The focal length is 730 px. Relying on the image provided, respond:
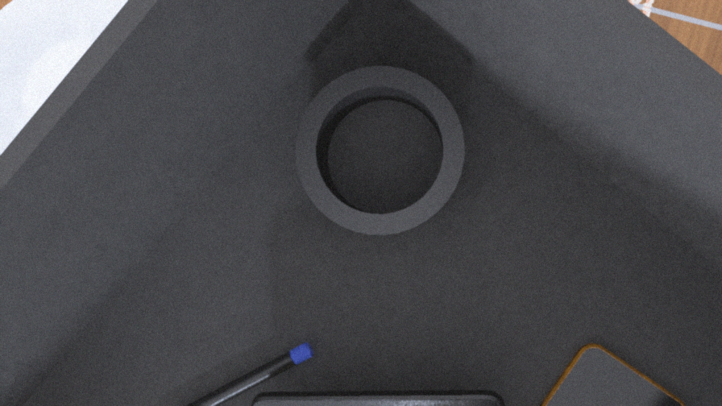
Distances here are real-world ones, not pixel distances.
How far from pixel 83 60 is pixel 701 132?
23.8 cm

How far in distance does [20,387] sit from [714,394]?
17.29 inches

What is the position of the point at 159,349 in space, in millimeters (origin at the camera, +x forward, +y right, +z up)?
(491, -136, -99)

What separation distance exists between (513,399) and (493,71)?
0.208 metres

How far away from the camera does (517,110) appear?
0.470 m

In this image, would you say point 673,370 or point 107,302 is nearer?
point 673,370

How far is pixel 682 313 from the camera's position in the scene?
45.6 cm

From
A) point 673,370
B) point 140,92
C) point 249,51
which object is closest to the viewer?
point 140,92

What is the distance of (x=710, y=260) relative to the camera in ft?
1.484

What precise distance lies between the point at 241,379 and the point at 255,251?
84mm

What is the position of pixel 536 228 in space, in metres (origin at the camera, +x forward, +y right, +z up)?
(0.467, 0.113, -0.016)

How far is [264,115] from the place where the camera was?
48.2 cm

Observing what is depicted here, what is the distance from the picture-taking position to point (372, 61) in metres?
0.481

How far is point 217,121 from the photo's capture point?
41.6 cm

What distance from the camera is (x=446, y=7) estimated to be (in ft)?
1.306

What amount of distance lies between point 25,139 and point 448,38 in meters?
0.270

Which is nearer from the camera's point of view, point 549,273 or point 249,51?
point 249,51

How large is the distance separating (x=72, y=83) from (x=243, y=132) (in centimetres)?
19.9

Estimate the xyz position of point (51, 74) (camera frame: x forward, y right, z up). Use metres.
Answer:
(0.504, -0.215, 0.089)

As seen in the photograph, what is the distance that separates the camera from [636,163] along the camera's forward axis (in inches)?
15.15

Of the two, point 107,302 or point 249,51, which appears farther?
point 107,302

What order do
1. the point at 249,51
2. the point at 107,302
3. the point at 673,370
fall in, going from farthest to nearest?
1. the point at 107,302
2. the point at 673,370
3. the point at 249,51

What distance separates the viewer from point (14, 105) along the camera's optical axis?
503 mm
